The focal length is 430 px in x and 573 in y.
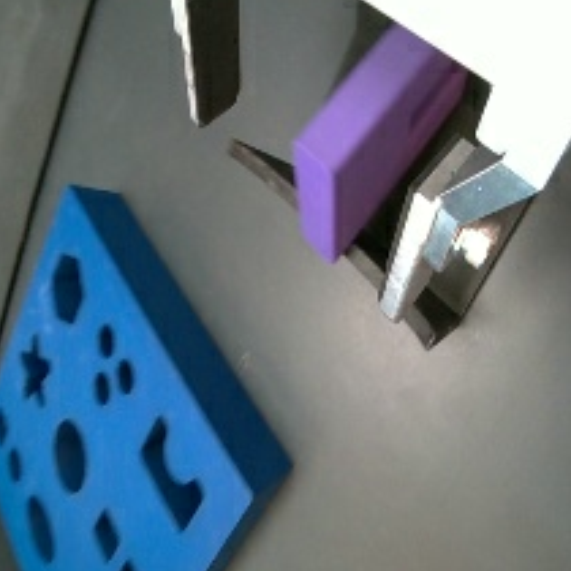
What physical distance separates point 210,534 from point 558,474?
0.616ft

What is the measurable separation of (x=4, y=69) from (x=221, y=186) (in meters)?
0.24

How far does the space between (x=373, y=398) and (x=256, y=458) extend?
7.6 centimetres

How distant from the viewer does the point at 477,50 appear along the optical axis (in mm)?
70

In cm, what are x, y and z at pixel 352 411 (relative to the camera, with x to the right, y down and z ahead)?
(4.0, 5.8, 26.3)

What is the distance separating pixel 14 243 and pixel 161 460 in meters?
0.27

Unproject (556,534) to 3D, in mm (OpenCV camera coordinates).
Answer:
(132, 91, 213)

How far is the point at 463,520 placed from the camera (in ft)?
0.77

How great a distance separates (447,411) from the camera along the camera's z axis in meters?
0.24

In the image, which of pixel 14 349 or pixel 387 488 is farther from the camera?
pixel 14 349

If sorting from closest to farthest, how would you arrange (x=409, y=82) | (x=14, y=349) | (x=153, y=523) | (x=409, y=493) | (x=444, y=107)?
(x=409, y=82) → (x=444, y=107) → (x=409, y=493) → (x=153, y=523) → (x=14, y=349)

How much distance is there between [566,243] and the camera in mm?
208

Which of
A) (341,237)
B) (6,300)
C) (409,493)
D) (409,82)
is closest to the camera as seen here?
(409,82)

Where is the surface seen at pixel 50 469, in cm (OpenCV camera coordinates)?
(-19.0, 11.1, 33.6)

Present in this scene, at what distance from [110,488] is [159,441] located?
0.04m

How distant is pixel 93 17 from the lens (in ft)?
1.24

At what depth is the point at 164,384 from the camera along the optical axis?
27.2 centimetres

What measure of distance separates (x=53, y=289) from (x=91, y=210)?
0.199 ft

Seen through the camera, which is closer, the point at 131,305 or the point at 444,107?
the point at 444,107

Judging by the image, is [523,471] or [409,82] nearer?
[409,82]

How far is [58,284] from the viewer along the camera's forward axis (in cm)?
33.8

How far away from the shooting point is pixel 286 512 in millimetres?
287

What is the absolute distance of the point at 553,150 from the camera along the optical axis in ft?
0.27
